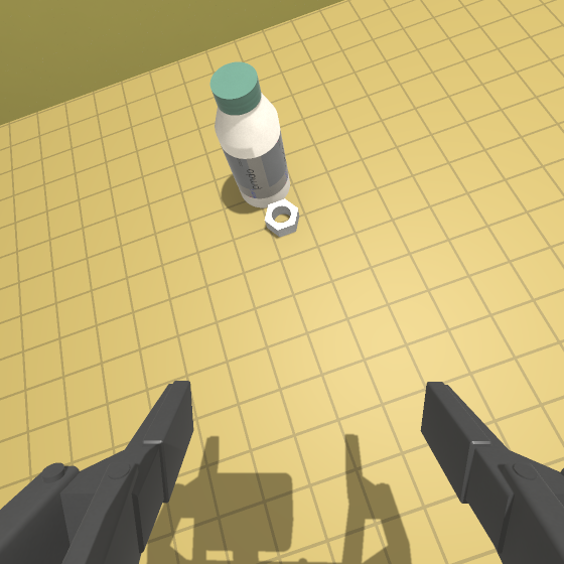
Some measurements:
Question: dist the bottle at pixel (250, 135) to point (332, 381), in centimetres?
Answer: 18.1 centimetres

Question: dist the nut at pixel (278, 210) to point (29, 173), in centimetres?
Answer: 26.6 centimetres

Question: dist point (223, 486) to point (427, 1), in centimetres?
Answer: 49.2 centimetres

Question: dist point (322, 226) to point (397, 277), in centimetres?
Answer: 7.5 centimetres

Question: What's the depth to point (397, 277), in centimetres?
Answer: 28.6 centimetres

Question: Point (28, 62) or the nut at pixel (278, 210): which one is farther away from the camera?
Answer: Point (28, 62)

